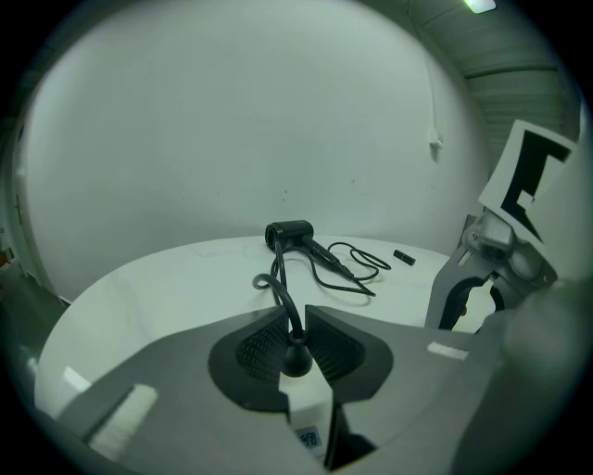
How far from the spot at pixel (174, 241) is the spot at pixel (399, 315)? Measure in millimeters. approx 616 millimeters
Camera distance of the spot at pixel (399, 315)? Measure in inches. 6.9 inches or so.
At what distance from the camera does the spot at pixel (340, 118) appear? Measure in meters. It's 0.356 meters away.
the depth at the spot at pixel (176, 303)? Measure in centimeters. Looks like 14.6 centimeters.
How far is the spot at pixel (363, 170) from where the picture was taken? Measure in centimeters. Maybe 44.1 centimeters.
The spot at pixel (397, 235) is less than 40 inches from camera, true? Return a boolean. true
